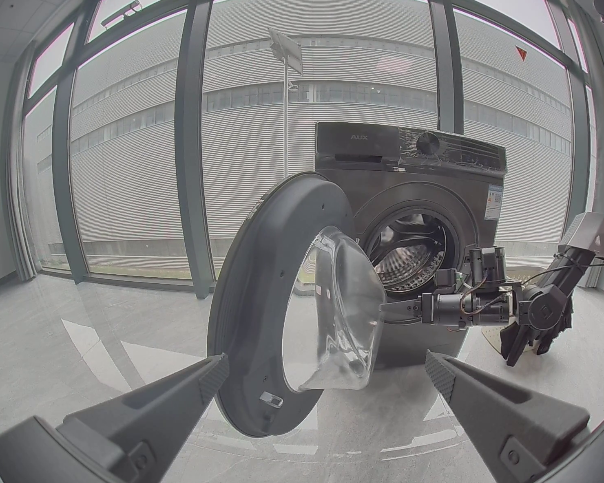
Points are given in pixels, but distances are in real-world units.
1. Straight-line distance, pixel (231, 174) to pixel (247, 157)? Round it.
14 cm
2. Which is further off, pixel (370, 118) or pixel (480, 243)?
pixel (370, 118)
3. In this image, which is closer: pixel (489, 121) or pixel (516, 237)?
pixel (489, 121)
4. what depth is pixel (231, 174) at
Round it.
120 cm
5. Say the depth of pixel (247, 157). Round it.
116 cm
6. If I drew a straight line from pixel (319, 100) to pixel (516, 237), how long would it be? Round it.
168 cm
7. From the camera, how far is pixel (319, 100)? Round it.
104 cm
